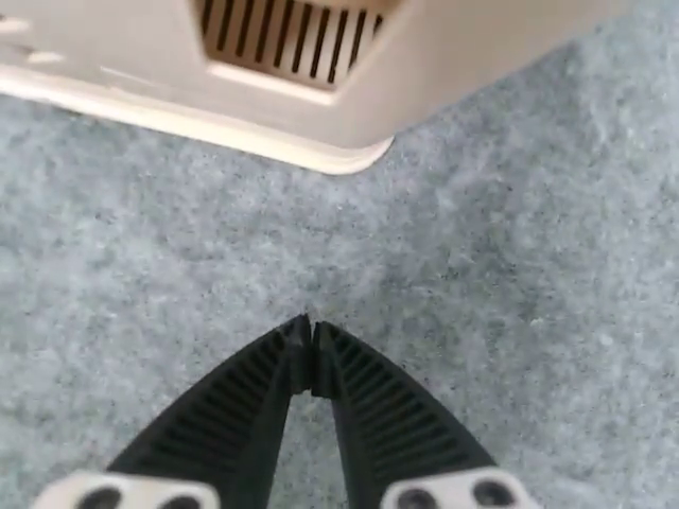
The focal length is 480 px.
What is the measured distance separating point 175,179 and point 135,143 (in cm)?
1.4

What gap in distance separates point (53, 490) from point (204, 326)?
0.066 m

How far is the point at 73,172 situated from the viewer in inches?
4.98

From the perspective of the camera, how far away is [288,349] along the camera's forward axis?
114mm

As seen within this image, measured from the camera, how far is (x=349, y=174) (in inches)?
5.54

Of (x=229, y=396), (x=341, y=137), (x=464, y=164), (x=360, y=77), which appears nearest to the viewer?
(x=360, y=77)

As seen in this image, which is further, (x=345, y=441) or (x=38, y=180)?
(x=38, y=180)

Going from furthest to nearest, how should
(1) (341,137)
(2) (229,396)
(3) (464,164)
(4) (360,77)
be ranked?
(3) (464,164) > (1) (341,137) > (2) (229,396) > (4) (360,77)

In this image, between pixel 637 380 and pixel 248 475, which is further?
pixel 637 380

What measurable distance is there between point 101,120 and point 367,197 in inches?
2.95

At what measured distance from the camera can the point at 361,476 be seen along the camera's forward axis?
8.1 centimetres

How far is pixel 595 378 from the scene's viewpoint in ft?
0.517

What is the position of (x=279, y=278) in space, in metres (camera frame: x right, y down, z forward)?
(-0.016, 0.008, 0.137)

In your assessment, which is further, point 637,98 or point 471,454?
point 637,98

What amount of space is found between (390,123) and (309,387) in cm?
6.7

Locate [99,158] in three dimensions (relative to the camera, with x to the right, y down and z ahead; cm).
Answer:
(-6.2, -2.4, 12.7)

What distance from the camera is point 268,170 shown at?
136 millimetres

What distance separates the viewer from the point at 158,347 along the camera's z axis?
0.431ft

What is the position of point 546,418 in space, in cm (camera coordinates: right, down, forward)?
(6.8, 5.4, 15.5)

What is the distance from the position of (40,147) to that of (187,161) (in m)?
0.036

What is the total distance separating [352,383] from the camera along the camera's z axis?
0.339ft

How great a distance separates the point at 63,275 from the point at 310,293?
0.065 meters

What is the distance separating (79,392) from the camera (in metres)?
0.128
